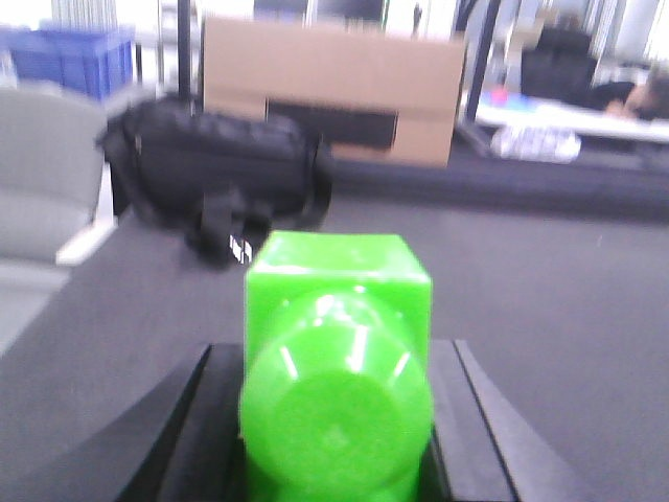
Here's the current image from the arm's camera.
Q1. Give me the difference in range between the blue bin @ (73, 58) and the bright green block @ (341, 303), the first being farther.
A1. Approximately 1281 mm.

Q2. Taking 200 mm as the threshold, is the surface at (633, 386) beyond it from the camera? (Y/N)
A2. Y.

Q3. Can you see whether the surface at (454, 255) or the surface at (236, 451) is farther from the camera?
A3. The surface at (454, 255).

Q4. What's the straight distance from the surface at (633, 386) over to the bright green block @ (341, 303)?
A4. Approximately 574 mm.

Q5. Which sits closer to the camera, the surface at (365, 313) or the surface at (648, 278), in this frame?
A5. The surface at (365, 313).

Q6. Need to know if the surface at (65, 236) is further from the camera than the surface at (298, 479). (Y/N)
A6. Y.

